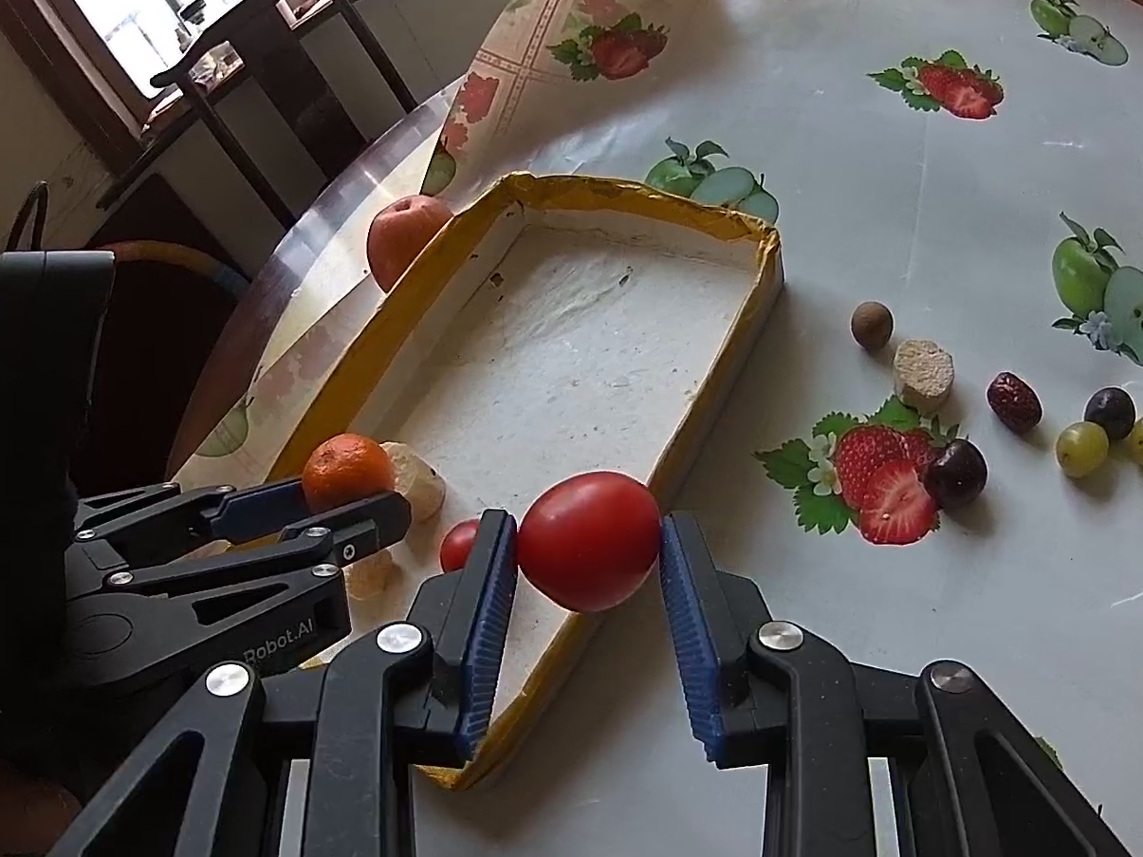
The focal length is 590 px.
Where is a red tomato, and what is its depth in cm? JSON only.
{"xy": [587, 538], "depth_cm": 11.6}
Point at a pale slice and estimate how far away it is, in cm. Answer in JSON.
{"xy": [924, 372], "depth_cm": 23.1}
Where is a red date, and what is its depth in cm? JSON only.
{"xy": [1014, 400], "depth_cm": 20.7}
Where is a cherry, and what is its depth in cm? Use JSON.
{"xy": [955, 472], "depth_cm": 19.8}
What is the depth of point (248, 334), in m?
0.534
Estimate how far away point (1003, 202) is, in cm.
25.7
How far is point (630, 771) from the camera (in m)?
0.191
